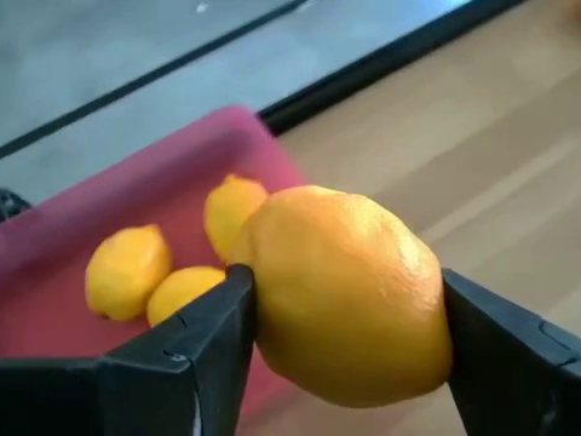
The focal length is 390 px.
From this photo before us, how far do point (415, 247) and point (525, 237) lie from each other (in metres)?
0.240

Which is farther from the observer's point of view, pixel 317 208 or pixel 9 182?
pixel 9 182

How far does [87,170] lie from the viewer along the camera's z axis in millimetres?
1466

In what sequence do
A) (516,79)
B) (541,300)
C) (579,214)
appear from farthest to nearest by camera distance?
(516,79) → (579,214) → (541,300)

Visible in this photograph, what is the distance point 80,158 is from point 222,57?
69.8cm

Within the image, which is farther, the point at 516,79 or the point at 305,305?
the point at 516,79

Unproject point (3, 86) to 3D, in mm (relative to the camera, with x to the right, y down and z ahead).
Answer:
(-1259, -575, 1742)

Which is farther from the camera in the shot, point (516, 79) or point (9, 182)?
point (9, 182)

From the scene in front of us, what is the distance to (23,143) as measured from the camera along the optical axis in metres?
1.574

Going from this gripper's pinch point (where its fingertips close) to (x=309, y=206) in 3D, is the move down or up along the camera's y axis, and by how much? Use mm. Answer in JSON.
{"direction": "up", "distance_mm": 23}

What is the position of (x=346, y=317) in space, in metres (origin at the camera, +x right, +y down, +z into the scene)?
(0.012, 0.022, 0.084)

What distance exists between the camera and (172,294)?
9.67 inches

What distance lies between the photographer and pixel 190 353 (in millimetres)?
63

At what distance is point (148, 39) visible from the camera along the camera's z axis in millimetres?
1777

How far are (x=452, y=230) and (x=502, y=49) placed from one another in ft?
0.691

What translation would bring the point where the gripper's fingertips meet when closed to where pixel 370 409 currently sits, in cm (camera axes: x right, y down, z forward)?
(3.8, 10.2, 13.7)

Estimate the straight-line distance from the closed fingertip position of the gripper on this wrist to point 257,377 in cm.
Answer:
17.8

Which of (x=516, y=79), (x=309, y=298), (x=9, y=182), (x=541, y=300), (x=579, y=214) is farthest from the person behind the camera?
(x=9, y=182)

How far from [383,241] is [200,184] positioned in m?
0.252

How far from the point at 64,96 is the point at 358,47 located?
124.4 centimetres

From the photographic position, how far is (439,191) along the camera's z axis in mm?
311

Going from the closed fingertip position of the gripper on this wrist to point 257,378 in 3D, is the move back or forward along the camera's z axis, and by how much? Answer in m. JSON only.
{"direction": "forward", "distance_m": 0.152}

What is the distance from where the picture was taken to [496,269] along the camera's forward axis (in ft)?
0.908

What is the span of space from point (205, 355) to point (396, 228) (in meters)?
0.055

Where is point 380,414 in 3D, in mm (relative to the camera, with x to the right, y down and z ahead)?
(57, 125, 244)

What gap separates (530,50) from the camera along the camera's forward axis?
0.371 m

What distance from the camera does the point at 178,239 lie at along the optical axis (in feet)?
1.016
